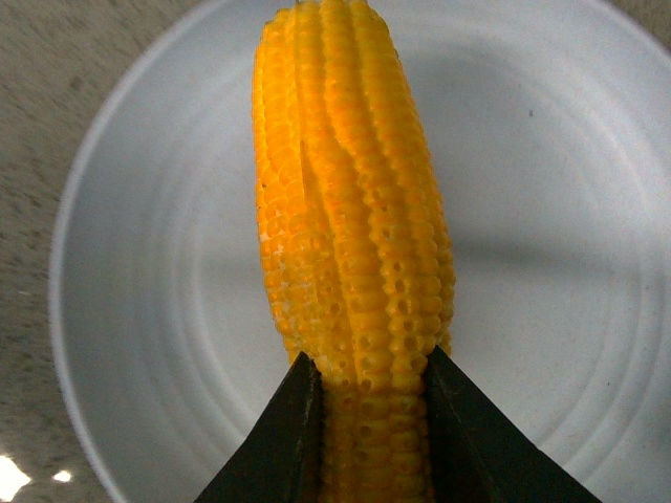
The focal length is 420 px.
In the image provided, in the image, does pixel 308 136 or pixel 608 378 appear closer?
pixel 308 136

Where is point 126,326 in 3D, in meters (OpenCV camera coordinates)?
(-0.072, 0.024, 0.142)

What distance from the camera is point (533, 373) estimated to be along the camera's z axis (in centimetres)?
14.7

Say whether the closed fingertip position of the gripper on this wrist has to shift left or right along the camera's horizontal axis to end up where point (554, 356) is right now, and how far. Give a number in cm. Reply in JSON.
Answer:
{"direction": "right", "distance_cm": 7.0}

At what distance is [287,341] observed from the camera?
0.09m

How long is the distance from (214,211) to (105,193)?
0.119 ft

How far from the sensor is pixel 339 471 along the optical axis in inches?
3.15

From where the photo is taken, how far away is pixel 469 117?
0.16 m

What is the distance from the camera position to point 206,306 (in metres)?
0.15

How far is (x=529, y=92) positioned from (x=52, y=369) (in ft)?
0.68

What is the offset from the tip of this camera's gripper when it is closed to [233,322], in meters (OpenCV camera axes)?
(-0.045, 0.001, 0.050)

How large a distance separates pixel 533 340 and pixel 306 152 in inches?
4.35

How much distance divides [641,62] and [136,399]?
0.20m

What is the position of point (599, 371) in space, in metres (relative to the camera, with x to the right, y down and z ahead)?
(0.092, 0.040, 0.145)

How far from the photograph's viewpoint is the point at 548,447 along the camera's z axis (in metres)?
0.14

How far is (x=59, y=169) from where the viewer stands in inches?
6.55

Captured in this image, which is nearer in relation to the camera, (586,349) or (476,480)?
(476,480)

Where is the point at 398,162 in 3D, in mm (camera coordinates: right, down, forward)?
(13, -20, 89)

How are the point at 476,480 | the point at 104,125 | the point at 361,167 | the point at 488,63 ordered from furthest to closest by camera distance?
the point at 488,63 > the point at 104,125 > the point at 361,167 > the point at 476,480

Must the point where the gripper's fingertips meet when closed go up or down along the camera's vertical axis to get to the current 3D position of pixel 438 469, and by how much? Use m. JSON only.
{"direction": "down", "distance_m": 0.020}

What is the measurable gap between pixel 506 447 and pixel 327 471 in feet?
0.11

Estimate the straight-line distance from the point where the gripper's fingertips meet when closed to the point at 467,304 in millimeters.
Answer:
64

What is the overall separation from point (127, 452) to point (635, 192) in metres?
0.19

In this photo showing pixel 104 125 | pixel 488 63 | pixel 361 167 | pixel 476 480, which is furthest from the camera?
pixel 488 63

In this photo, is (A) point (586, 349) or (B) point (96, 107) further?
(B) point (96, 107)

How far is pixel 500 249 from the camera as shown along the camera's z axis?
15.3 cm

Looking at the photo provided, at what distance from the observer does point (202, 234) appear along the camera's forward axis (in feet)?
0.50
